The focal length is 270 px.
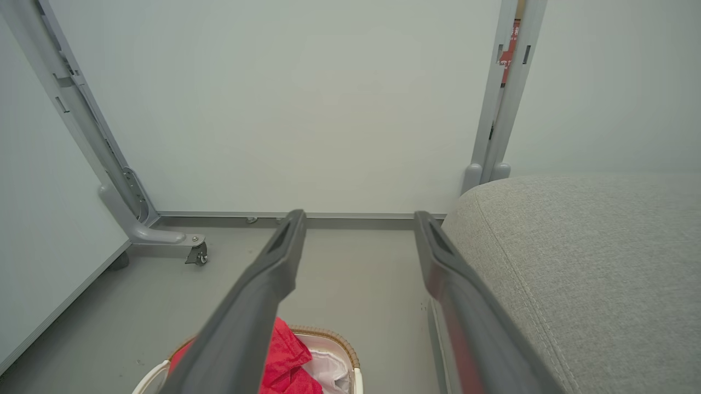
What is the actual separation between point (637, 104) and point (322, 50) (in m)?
0.702

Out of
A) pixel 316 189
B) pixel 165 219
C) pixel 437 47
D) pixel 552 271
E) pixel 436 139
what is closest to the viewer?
pixel 552 271

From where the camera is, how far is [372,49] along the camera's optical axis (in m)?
0.563

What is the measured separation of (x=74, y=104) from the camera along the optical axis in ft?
2.017

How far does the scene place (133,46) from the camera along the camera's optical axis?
588 millimetres

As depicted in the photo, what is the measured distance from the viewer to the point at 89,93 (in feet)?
2.134

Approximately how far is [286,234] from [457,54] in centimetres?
61.9

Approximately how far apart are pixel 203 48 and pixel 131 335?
653mm

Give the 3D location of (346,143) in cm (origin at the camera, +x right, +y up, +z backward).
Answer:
(-1.1, 18.9, -67.8)

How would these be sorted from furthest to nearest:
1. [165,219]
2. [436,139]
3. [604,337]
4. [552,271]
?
[165,219]
[436,139]
[552,271]
[604,337]

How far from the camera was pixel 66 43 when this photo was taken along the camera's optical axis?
58.2 centimetres

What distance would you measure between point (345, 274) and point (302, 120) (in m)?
0.394

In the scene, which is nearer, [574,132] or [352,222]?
[574,132]

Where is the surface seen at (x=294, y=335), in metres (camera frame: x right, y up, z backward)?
(-0.085, -0.177, -0.407)

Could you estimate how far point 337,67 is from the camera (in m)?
0.587

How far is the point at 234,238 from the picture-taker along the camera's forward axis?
2.752 feet

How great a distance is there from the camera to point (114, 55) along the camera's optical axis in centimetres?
60.1

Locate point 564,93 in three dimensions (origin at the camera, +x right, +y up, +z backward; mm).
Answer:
(466, 272, -572)

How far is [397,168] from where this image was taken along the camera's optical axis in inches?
27.56

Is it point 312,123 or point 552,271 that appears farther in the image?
point 312,123

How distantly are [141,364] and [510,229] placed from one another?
2.292 feet

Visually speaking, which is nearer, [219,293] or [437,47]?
[437,47]

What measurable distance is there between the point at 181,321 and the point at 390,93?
2.280 ft
